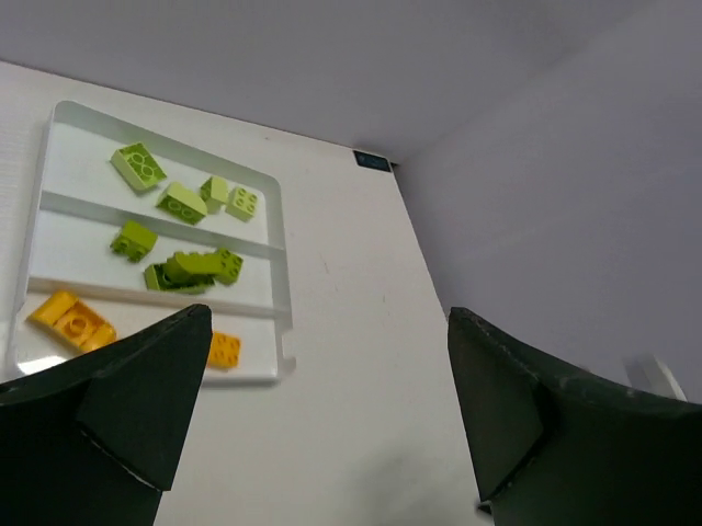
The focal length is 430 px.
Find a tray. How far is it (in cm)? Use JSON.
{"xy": [83, 202], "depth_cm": 39.8}
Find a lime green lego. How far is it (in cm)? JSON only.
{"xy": [133, 161], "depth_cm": 44.7}
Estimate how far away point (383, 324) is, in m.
0.678
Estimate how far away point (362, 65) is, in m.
0.585
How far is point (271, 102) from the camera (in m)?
0.601
